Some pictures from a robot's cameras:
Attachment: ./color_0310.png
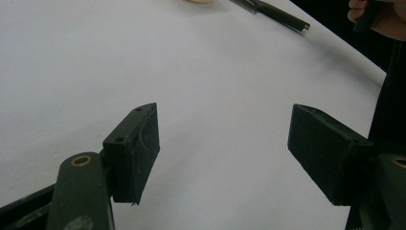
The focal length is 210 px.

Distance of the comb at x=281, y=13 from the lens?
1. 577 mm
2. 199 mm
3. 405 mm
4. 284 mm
3. 405 mm
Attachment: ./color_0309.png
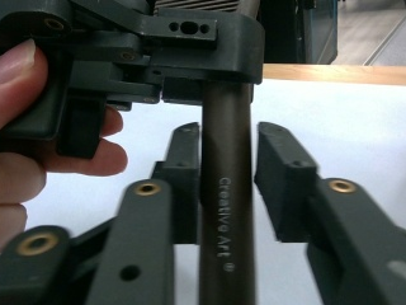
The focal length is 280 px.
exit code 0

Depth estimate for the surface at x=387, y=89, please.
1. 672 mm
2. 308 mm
2. 308 mm
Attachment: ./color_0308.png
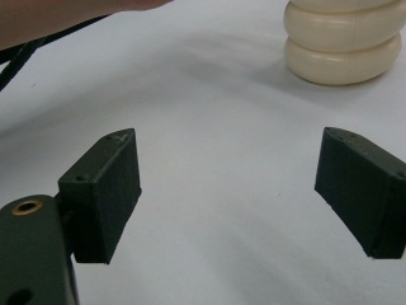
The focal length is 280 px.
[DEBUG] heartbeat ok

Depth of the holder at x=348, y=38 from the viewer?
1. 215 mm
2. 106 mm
1. 215 mm
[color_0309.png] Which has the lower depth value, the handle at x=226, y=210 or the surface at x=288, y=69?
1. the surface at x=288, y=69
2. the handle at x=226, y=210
2. the handle at x=226, y=210
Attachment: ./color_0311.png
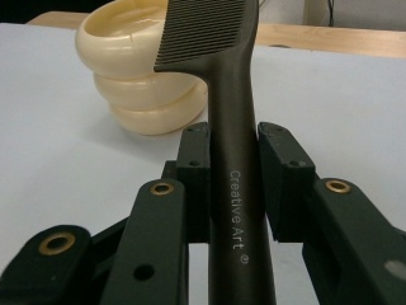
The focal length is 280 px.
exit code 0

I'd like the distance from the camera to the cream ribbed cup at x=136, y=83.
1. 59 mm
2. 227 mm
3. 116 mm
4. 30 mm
2. 227 mm
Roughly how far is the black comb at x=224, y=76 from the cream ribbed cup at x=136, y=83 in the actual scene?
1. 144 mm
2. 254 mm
1. 144 mm
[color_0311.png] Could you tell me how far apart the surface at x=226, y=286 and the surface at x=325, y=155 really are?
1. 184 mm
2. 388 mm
1. 184 mm
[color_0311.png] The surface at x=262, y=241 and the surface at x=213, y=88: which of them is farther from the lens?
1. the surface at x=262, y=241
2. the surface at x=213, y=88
2. the surface at x=213, y=88
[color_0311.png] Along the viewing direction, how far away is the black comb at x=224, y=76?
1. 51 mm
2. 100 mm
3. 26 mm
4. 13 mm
2. 100 mm
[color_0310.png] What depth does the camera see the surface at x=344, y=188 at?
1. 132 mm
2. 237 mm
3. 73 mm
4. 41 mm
3. 73 mm
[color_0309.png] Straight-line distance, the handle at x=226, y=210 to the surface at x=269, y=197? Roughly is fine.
14 mm
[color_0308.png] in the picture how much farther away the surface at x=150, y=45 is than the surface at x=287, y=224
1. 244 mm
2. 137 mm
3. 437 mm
1. 244 mm
